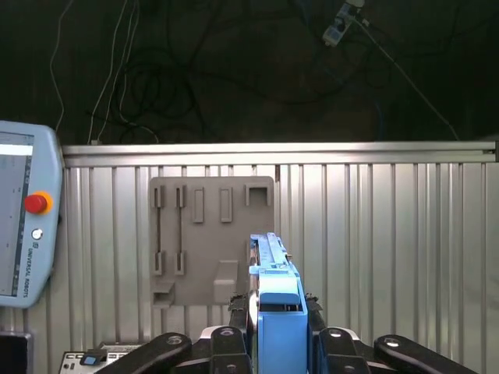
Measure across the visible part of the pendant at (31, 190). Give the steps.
Physical size ≈ 29.0 cm
Endpoints: (31, 124), (31, 305)
Size in the image = 305 - 124 = 181 px
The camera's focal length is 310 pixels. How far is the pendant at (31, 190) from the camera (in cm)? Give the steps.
Distance from the camera = focal length · physical size / size in the image = 310 · 29.0 / 181 = 49.7 cm
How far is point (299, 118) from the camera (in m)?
1.37
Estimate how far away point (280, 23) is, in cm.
134.4
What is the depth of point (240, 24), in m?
1.34
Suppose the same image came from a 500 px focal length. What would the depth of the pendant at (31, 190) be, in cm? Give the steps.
Distance from the camera = focal length · physical size / size in the image = 500 · 29.0 / 181 = 80.1 cm
